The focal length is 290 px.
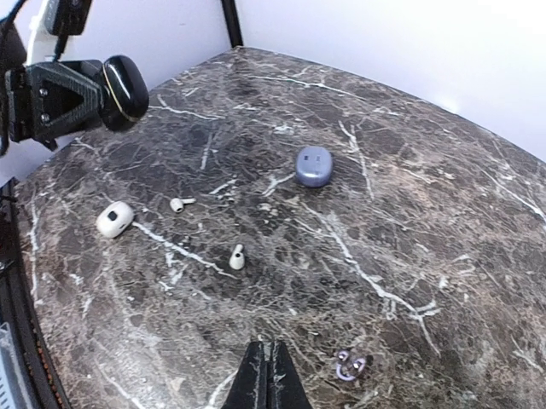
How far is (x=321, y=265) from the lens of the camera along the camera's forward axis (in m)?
0.30

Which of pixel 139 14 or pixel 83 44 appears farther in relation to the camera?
pixel 139 14

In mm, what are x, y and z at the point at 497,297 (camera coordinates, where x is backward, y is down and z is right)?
(-231, 98, 247)

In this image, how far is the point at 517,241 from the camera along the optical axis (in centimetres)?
26.5

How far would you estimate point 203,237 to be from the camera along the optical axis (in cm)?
34.0

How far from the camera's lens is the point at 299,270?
0.971 feet

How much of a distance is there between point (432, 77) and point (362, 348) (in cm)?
48.8

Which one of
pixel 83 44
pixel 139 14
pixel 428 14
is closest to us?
pixel 428 14

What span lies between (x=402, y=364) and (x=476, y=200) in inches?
9.23

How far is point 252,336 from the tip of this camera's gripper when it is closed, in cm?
18.0

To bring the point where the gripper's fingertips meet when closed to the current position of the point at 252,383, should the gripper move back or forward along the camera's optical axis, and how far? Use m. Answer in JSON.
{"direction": "back", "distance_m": 0.027}

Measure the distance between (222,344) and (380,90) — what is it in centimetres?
50.2

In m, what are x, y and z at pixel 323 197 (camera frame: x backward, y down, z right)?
(-0.354, -0.010, 0.072)

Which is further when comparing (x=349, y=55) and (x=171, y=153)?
(x=349, y=55)

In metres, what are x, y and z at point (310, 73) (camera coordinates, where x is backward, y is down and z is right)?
(-0.574, -0.280, 0.096)

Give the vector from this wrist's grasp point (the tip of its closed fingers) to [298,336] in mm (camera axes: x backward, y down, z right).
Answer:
(-157, 70, 31)

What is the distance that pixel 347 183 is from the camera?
0.36 m

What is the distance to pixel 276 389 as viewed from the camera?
2.54 inches

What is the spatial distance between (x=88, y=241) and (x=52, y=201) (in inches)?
6.43

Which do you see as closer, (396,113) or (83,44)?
(396,113)

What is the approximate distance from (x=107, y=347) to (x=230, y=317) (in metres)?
0.14

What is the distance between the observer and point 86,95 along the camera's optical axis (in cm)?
17.1

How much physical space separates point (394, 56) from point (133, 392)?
66.6cm

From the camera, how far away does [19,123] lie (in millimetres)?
178

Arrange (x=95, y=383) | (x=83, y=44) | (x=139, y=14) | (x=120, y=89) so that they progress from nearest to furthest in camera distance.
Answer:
(x=120, y=89), (x=95, y=383), (x=83, y=44), (x=139, y=14)

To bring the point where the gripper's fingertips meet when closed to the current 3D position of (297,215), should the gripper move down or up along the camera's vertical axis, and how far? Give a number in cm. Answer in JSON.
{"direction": "up", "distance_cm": 4.0}

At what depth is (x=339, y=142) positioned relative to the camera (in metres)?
0.42
